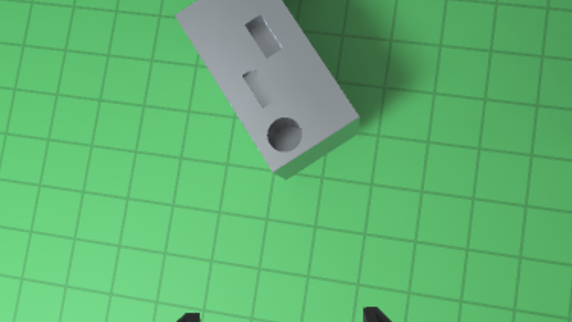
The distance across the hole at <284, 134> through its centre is 0.026 m.
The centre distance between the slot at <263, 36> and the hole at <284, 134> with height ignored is 0.076 m.
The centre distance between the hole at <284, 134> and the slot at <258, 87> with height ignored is 0.040 m.
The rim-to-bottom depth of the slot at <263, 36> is 0.012 m.
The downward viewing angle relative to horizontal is 79°.
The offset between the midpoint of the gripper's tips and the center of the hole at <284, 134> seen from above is 0.098 m.
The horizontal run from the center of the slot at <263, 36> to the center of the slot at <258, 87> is 0.039 m.
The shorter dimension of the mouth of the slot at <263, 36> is 0.015 m.
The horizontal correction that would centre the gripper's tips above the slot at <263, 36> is 0.175 m.
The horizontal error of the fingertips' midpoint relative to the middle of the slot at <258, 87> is 0.138 m.
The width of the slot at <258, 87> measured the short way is 0.011 m.
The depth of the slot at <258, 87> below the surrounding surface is 0.005 m.
